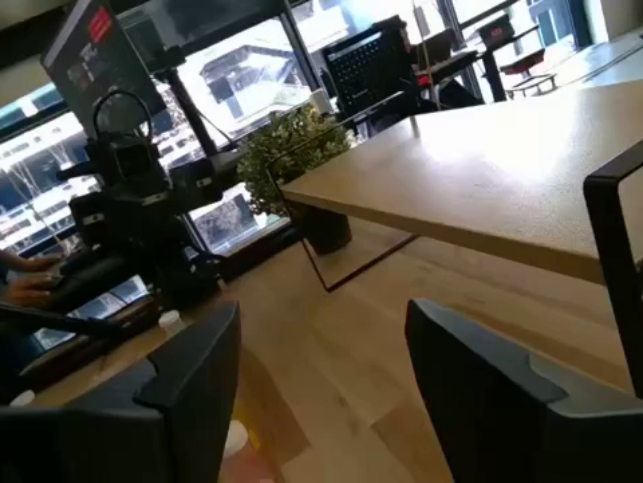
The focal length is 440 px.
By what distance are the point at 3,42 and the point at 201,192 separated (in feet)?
9.749

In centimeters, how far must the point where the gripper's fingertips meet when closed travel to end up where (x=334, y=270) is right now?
48.9

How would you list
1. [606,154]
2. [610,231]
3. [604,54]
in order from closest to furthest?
1. [610,231]
2. [606,154]
3. [604,54]

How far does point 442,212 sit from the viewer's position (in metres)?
0.251

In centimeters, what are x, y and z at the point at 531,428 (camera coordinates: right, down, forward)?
(3.0, 2.7, 6.3)

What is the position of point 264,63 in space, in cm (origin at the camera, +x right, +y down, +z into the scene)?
(-44.8, -138.3, 335.7)

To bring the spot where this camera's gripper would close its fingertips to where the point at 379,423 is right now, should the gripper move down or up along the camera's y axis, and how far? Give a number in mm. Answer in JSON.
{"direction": "down", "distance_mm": 117}

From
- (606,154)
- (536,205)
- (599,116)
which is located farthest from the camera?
(599,116)

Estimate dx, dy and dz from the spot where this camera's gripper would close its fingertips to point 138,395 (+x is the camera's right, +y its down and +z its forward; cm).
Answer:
(-2.8, 0.3, -5.1)

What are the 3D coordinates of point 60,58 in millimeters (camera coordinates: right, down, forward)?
(-729, -512, 1156)

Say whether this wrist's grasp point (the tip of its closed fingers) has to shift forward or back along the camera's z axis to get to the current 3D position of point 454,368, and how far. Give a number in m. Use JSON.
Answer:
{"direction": "back", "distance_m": 0.025}

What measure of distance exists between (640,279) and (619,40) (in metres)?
4.881

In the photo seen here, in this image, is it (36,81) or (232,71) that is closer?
(36,81)

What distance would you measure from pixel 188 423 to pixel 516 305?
379 millimetres

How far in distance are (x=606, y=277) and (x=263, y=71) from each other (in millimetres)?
3523

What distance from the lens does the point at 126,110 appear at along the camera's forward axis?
1109 millimetres

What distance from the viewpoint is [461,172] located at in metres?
0.297

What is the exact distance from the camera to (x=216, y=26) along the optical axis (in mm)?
3094

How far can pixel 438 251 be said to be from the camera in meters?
0.529

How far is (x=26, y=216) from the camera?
2.836 metres

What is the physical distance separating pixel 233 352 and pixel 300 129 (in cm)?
52.7

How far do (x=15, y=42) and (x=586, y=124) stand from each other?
10.933 ft

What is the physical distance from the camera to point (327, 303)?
1.718 feet

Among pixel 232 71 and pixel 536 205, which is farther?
pixel 232 71

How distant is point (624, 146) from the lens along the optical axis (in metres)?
0.235

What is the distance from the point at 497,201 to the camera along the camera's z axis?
0.236 meters

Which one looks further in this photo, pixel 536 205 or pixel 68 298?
pixel 68 298
